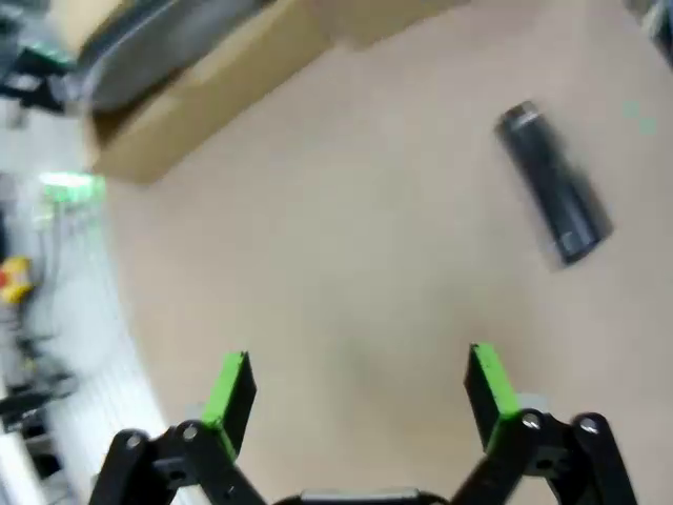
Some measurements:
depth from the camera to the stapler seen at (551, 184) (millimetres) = 225
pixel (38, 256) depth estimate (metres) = 0.623
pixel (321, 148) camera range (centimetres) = 31.5
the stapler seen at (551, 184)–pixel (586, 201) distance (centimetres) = 2.7
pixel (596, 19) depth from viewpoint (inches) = 9.5
